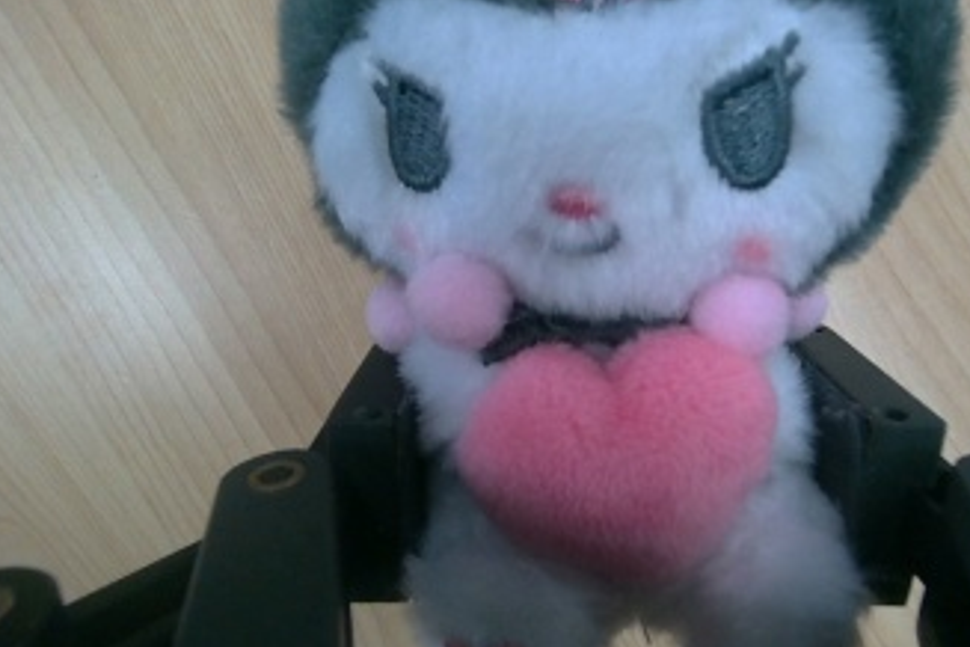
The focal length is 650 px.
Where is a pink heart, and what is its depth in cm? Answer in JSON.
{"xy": [612, 452], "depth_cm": 6.3}
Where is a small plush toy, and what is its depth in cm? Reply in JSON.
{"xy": [618, 140], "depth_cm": 6.0}
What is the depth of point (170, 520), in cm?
25.0
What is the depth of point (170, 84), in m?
0.239
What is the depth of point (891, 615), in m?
0.247
